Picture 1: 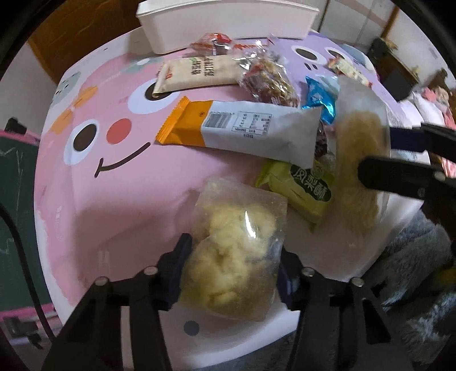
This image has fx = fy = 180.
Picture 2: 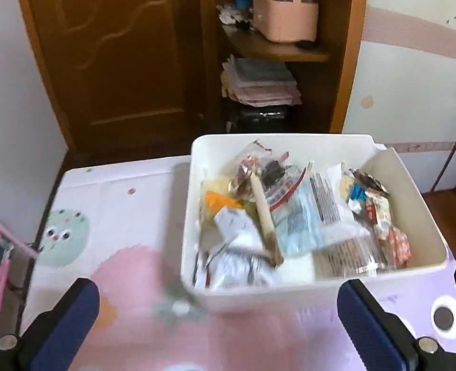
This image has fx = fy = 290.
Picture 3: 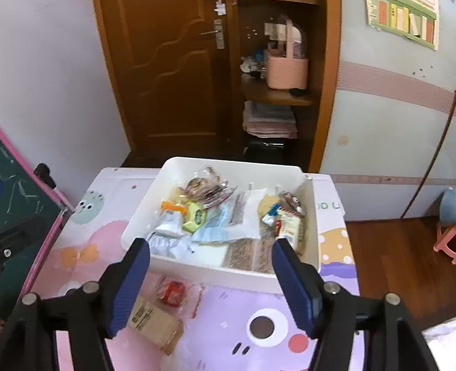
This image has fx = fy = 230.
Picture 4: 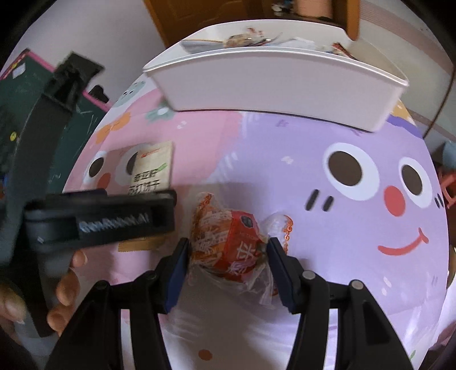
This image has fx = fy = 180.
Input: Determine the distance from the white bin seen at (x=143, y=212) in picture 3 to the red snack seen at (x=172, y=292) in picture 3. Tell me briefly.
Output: Estimated: 15.9 centimetres.
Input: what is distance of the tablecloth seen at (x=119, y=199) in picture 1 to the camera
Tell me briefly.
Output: 13.6 centimetres, roughly.
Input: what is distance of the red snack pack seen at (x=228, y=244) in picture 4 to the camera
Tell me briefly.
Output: Estimated at 9.0 centimetres.
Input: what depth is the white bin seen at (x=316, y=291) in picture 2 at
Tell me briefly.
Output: It's about 27.2 centimetres away.
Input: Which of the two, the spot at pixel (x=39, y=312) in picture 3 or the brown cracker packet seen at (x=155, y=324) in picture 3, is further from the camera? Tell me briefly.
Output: That's the brown cracker packet seen at (x=155, y=324) in picture 3.
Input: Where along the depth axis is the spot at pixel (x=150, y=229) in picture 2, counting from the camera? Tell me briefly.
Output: I'd estimate 41.7 centimetres.
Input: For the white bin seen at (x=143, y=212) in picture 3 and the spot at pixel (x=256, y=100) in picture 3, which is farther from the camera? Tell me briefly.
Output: It's the spot at pixel (x=256, y=100) in picture 3.
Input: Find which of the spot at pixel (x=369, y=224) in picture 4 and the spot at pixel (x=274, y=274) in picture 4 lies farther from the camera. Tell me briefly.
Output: The spot at pixel (x=369, y=224) in picture 4, it's more distant.
